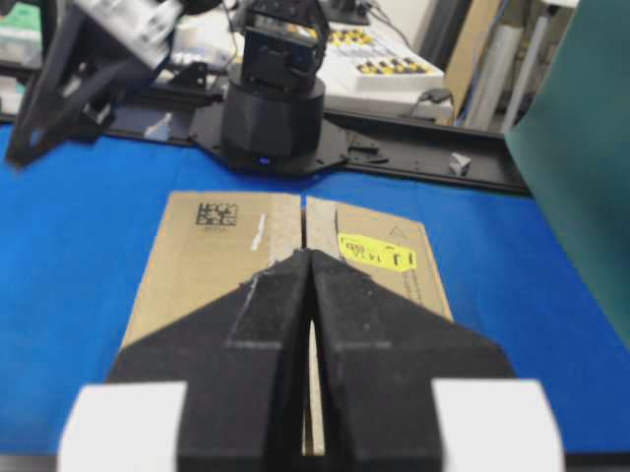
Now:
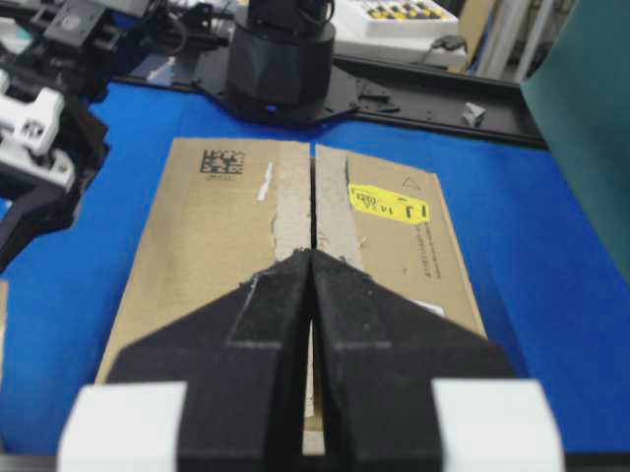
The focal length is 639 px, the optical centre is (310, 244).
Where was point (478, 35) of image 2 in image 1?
[466, 87]
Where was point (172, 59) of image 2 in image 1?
[169, 115]
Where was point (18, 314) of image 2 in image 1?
[18, 363]
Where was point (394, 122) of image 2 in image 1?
[382, 172]
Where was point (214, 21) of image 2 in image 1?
[208, 78]
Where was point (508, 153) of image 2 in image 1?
[493, 201]
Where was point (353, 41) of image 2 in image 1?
[343, 95]
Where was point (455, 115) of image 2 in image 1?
[441, 165]
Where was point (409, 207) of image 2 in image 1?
[397, 255]
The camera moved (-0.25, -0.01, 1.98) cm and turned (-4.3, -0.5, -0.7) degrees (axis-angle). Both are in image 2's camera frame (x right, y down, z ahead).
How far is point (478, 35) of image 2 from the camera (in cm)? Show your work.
Match in image 1: (466, 87)
Lens distortion: small
Without the rotation = (466, 87) rotated by (4.3, 0.5, 0.7) degrees = (478, 37)
Shift in y = 37 - 35 = 2 px, too small to triangulate
Depth ≈ 210.7 cm
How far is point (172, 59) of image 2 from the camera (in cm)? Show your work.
Match in image 1: (169, 115)
Lens distortion: small
Without the rotation = (169, 115) rotated by (4.3, 0.5, 0.7) degrees = (174, 63)
Shift in y = 63 - 59 = 4 px, too small to triangulate
Depth ≈ 84.0 cm
